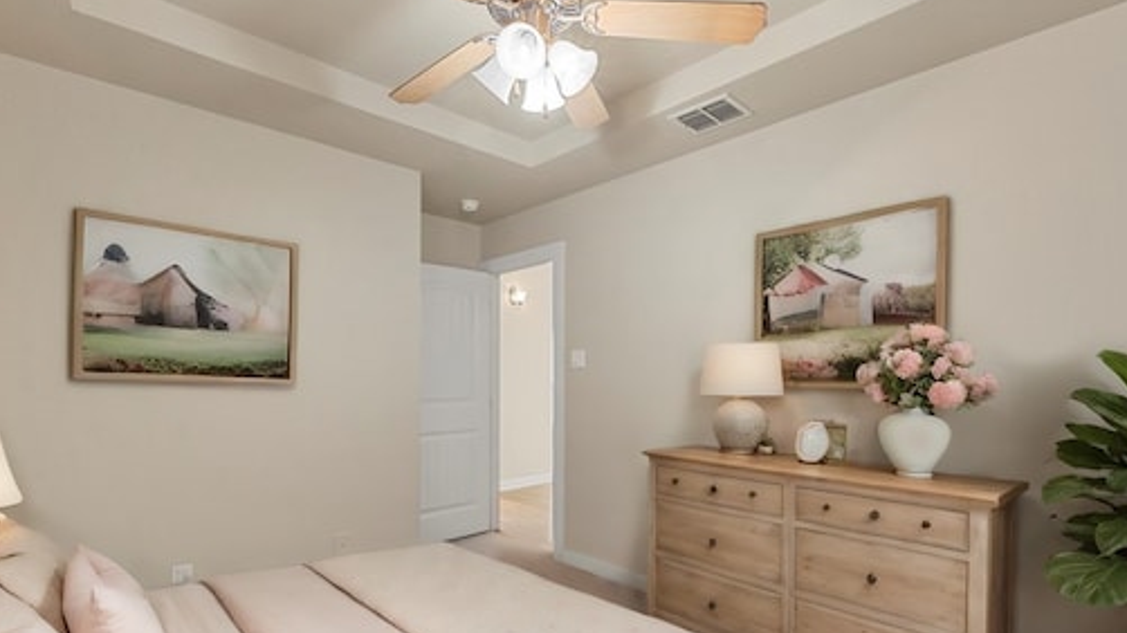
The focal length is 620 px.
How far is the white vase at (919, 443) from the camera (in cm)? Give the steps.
Edges: (877, 436), (951, 436)
Actual span ~ 26.7 cm
Span in the image = 951 - 877 = 74 px
Depth = focal length * actual span / span in the image = 620 * 26.7 / 74 = 223.7 cm
